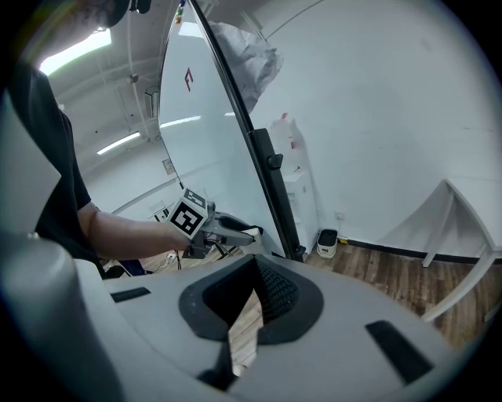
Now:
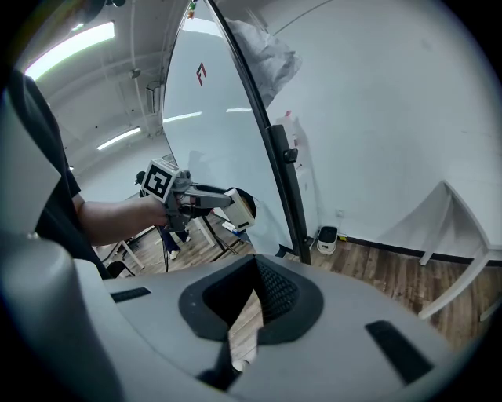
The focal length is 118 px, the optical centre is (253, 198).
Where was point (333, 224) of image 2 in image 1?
[333, 226]
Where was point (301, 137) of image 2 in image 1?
[298, 139]
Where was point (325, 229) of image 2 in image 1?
[325, 232]
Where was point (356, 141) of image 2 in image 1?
[354, 142]
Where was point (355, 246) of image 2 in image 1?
[356, 248]
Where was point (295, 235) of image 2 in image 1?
[285, 244]
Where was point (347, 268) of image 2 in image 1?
[347, 272]
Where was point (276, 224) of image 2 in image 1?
[267, 231]
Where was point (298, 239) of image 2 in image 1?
[289, 247]
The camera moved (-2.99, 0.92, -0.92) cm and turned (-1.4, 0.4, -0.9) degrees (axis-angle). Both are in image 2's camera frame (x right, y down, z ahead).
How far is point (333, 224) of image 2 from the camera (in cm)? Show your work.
Same point in image 1: (333, 226)
Lens distortion: too large to triangulate
Depth ~ 111.7 cm
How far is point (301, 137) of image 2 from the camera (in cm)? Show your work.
Same point in image 1: (298, 139)
Lens distortion: too large to triangulate
Depth ~ 93.9 cm
